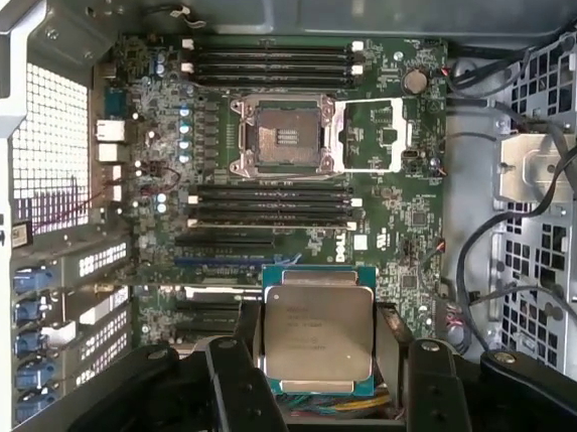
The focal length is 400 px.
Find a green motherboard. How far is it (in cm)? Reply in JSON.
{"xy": [274, 157], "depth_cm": 35.9}
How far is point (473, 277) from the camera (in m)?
0.384
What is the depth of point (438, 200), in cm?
36.4
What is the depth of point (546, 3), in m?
0.286
